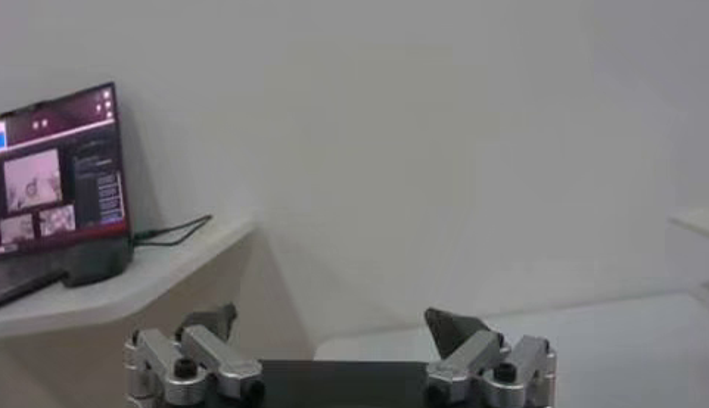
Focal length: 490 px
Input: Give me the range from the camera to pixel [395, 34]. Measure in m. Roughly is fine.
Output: Approx. 0.67 metres
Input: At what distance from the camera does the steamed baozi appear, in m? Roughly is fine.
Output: No steamed baozi in view, so I can't say.
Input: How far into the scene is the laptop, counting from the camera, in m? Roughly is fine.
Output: Approx. 0.74 metres
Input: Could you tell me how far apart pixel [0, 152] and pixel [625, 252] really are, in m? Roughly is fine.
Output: Approx. 0.97 metres
